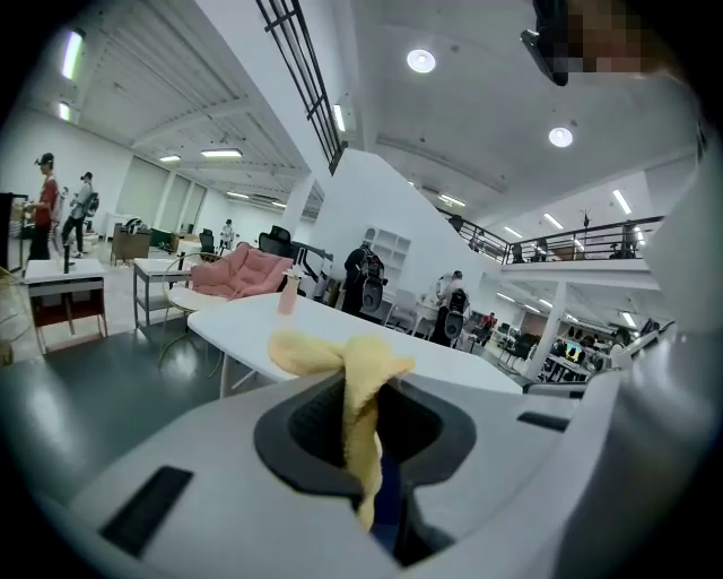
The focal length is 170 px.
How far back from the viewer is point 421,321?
3.422m

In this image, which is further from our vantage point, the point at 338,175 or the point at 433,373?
the point at 338,175

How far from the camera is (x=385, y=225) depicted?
343.6 centimetres

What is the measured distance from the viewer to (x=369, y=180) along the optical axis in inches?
135.54

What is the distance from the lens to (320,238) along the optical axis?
3550 mm

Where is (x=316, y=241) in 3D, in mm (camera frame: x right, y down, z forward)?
(-889, -977, 3561)

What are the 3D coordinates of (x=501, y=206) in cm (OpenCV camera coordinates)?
(685.1, -384.8, 629.4)

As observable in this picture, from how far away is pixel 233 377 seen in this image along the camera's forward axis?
433 mm

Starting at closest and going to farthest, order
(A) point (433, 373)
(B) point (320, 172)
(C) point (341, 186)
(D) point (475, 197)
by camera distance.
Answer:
(A) point (433, 373) → (B) point (320, 172) → (C) point (341, 186) → (D) point (475, 197)

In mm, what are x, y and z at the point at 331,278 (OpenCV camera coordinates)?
(-509, -150, 3239)

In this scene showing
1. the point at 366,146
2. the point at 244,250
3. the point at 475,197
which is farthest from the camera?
the point at 475,197

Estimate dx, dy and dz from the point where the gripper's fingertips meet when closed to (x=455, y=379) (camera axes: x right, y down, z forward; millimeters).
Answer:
(328, 266, 386)

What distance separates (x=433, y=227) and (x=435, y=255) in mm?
609

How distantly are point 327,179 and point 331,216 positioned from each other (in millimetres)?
834

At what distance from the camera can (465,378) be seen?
0.522 m

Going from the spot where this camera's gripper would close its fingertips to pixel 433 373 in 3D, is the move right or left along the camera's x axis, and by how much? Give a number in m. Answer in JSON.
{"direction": "right", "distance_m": 0.240}

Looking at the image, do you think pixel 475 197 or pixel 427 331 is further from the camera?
pixel 475 197

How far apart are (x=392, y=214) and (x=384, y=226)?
337 mm

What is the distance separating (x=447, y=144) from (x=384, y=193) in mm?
4435

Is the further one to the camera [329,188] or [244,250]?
[329,188]

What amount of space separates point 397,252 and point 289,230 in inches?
83.00

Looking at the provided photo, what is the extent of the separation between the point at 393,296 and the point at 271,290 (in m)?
2.286

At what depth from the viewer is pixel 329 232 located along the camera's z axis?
3525mm

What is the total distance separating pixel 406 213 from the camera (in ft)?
11.266

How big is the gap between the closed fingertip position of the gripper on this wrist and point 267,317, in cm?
50.0

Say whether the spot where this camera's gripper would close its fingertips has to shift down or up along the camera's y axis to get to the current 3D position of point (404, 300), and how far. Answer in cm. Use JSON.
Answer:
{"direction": "down", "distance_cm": 23.7}

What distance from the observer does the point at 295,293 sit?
0.598 m
